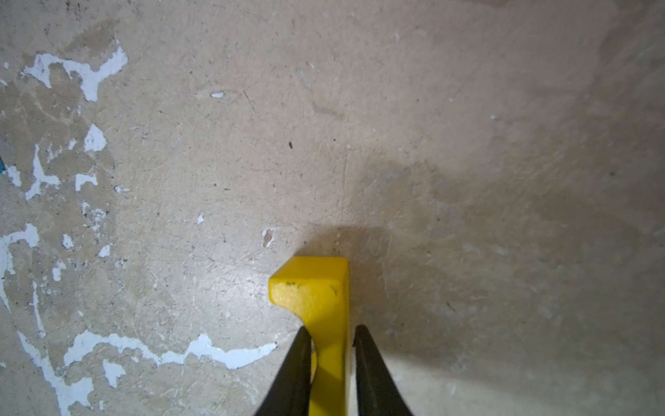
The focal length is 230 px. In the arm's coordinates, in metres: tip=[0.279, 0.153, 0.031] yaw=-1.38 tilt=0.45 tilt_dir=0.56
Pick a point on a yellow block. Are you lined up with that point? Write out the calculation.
Yellow block: pixel (308, 286)
Where the gripper would land: (329, 340)
Offset right in the picture ≈ -0.007 m
Offset up in the picture ≈ 0.024 m
Picture right, in the arm's axes = (cos(yaw), sin(yaw)) = (cos(-1.38), sin(-1.38)) = (0.190, -0.982)
Picture up, in the arm's axes = (-sin(yaw), cos(yaw)) = (0.982, 0.190)
Move = offset right × picture right + offset up × picture up = -0.007 × (0.190, -0.982) + 0.024 × (0.982, 0.190) = (0.022, 0.011) m
New position = tip + move = (0.279, 0.153) + (0.022, 0.011) = (0.301, 0.164) m
Length of the move = √(0.022² + 0.011²) = 0.025 m
Lined up (within 0.02 m)? 0.025 ≥ 0.02, so no
